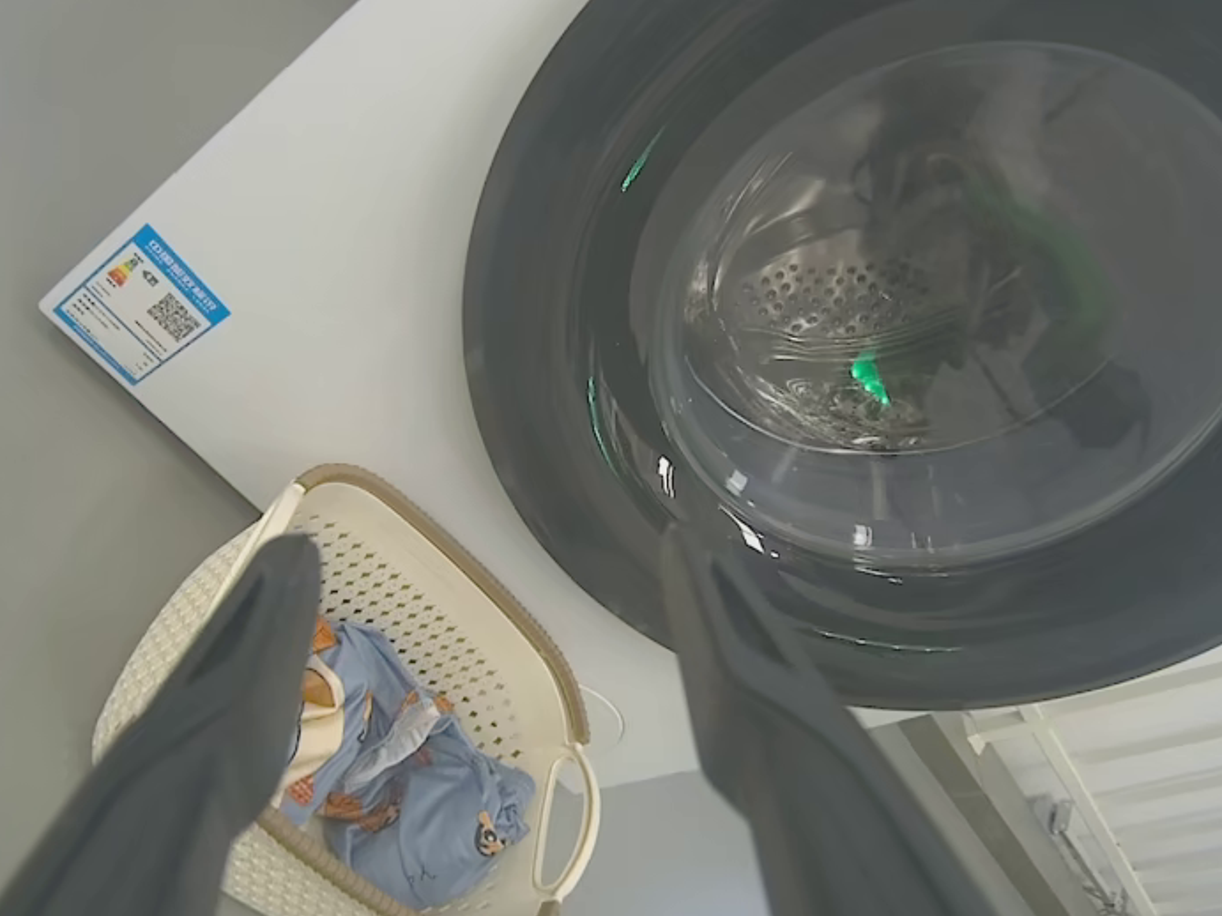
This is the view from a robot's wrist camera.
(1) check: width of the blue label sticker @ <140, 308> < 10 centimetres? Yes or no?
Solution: yes
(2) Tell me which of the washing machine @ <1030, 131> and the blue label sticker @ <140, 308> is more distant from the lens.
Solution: the blue label sticker
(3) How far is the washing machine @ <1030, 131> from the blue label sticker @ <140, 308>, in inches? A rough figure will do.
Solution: 19 inches
